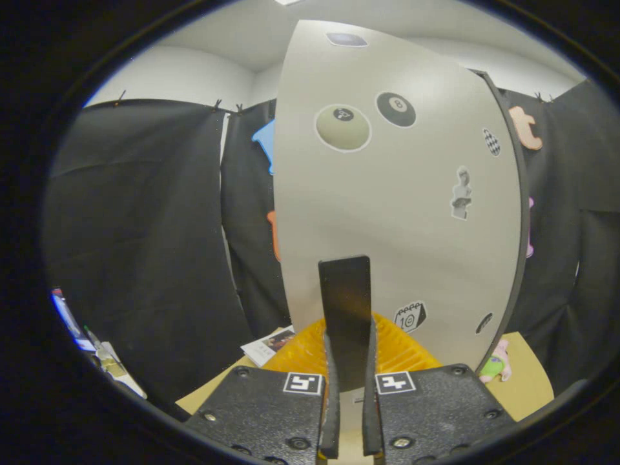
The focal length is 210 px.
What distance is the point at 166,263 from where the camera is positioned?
32.12 inches

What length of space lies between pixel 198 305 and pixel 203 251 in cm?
30.4

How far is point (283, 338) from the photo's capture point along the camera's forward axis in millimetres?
646

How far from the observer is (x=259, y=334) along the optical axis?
1.00 meters

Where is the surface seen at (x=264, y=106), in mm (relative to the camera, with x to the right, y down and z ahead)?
(-306, -846, 1017)

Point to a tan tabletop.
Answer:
[524,381]

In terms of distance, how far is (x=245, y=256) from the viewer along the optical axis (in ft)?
3.33

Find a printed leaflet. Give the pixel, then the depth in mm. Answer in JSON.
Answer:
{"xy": [268, 345], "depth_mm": 595}

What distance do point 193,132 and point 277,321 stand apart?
4.079ft

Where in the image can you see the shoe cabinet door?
(392, 194)

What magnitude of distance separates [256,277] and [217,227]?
0.36 m

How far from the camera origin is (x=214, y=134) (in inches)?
40.72

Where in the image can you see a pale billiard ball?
(343,128)

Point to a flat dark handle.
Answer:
[347,310]

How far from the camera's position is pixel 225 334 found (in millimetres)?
940

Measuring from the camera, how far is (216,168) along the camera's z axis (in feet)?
3.47

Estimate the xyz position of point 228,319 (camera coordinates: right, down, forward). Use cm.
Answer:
(-45.1, 51.3, 98.1)

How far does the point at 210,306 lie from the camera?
3.050ft

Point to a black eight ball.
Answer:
(396, 108)

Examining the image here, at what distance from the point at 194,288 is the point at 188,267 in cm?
12.0
